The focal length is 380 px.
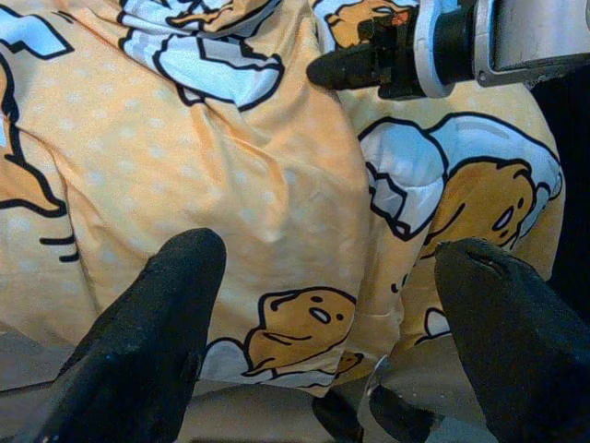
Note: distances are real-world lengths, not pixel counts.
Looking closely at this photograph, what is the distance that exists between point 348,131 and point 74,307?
258 mm

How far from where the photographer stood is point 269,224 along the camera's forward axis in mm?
307

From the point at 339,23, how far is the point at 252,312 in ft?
1.023

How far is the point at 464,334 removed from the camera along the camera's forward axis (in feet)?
0.287

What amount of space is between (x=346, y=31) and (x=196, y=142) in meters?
0.210

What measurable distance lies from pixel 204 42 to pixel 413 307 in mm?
390

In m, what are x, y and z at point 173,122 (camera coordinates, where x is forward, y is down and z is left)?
(0.309, -0.082, 0.101)

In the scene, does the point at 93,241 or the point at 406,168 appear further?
the point at 406,168

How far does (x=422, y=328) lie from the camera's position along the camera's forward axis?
509 mm

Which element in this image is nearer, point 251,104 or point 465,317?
point 465,317

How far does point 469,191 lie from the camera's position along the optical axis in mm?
386

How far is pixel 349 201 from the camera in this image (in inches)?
12.71

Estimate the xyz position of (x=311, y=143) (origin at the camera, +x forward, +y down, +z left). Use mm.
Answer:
(319, -67, -11)

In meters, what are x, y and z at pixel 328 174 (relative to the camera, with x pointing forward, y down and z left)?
(0.315, -0.040, -0.025)

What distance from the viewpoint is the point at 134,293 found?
0.229ft

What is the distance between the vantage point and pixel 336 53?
29.7 cm

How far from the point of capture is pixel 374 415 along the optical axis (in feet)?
1.681

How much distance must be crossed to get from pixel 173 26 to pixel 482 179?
1.122 feet

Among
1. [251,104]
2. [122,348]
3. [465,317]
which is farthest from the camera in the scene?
[251,104]

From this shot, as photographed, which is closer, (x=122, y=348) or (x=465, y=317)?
(x=122, y=348)

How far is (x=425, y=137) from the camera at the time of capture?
357 millimetres

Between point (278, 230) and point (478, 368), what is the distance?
0.782 feet

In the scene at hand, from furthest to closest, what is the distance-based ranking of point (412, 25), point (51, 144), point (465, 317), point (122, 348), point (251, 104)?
point (251, 104) > point (51, 144) > point (412, 25) > point (465, 317) > point (122, 348)
